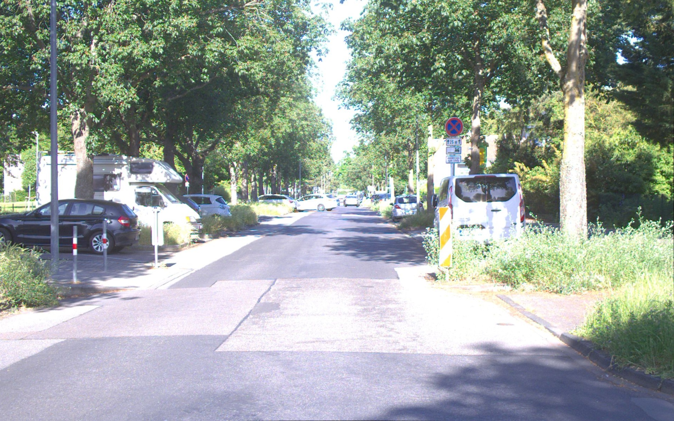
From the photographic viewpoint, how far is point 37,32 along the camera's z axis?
33.6m

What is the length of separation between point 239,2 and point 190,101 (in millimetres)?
9057

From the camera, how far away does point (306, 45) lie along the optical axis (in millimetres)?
34832

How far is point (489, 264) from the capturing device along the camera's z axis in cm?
2090

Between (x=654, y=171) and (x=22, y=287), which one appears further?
(x=654, y=171)

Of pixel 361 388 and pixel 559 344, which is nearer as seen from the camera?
pixel 361 388

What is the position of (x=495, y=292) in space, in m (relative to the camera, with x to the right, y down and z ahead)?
(2.60, 1.37, 19.40)

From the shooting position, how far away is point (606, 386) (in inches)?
396

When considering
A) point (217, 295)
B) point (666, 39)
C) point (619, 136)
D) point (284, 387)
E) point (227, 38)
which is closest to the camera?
point (284, 387)

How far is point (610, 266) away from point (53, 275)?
8.69m

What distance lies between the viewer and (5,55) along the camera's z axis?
3326 cm

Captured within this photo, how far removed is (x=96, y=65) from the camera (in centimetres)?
3262

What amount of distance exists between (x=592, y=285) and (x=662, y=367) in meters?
8.25

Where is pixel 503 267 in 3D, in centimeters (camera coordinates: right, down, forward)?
(274, 100, 1955)

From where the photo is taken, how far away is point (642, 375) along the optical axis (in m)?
10.1

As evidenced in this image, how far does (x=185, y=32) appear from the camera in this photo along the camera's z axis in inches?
1241

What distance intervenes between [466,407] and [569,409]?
0.78m

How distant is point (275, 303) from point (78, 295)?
408cm

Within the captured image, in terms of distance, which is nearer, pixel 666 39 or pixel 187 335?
pixel 187 335

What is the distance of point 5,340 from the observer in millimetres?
13277

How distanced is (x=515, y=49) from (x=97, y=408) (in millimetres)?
29378

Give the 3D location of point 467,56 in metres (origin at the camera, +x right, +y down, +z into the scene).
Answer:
(3.90, -4.39, 35.46)

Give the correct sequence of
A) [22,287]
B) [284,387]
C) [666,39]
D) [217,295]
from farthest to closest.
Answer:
[666,39] → [217,295] → [22,287] → [284,387]
